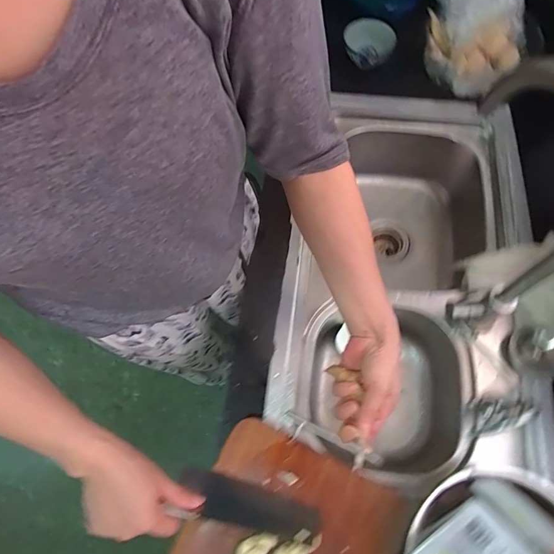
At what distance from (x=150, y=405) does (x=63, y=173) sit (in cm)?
125.6

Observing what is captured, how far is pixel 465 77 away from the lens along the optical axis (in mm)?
709

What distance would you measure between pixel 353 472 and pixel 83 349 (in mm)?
1238

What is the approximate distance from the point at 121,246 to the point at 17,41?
0.159 meters

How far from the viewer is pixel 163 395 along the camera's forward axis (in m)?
1.344

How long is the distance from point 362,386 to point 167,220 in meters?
0.283

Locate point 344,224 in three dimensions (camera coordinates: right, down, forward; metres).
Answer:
(0.075, -0.057, 0.384)

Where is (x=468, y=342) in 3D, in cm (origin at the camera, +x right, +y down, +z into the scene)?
(33.1, 11.3, 58.5)

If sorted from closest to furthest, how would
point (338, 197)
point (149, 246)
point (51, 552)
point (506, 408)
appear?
point (149, 246), point (338, 197), point (506, 408), point (51, 552)

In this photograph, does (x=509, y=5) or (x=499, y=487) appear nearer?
(x=499, y=487)

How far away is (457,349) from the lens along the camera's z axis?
597 millimetres

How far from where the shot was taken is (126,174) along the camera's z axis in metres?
0.244

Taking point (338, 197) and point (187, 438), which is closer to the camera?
point (338, 197)

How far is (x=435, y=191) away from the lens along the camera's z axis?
0.860 metres

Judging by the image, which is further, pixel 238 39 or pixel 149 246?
pixel 149 246

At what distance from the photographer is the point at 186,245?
35.3 centimetres

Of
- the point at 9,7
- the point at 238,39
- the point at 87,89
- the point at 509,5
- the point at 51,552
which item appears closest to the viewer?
the point at 9,7

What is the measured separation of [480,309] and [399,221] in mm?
394

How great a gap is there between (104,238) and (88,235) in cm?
1.4

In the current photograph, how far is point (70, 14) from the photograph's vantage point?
0.571 ft

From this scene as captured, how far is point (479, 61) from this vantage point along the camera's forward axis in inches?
27.06

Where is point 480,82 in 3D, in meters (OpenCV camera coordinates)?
(0.409, -0.389, 0.701)

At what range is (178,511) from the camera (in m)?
0.418
